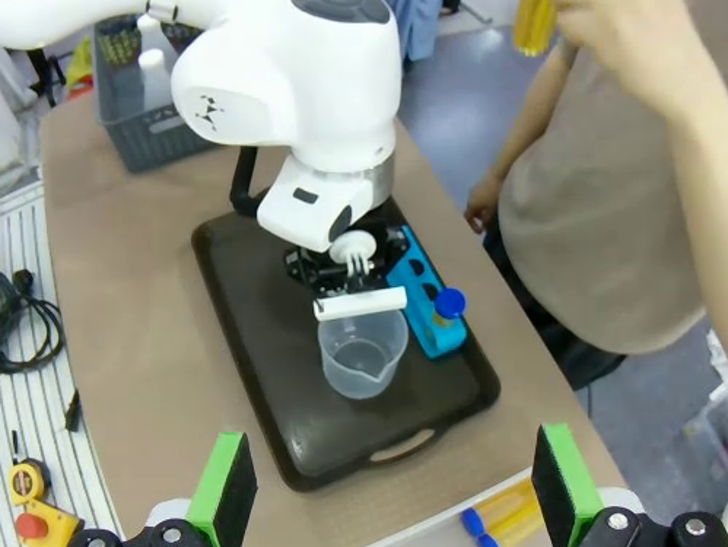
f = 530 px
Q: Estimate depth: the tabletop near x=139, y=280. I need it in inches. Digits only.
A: 27.6
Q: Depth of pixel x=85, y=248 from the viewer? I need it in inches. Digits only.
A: 28.4
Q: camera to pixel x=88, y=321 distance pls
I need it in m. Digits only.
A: 0.668
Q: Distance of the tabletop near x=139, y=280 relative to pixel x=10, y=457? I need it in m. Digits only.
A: 0.383
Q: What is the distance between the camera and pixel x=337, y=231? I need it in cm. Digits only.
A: 42.1
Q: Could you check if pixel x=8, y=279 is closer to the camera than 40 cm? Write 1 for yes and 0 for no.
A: 0
